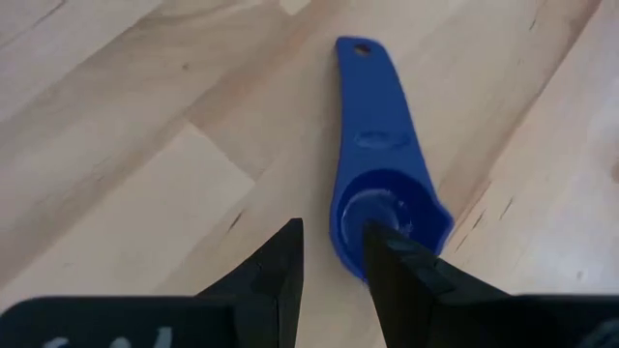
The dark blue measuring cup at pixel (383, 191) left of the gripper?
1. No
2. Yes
1
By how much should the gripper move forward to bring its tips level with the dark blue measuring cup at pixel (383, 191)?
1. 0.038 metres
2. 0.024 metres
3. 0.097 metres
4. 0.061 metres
1
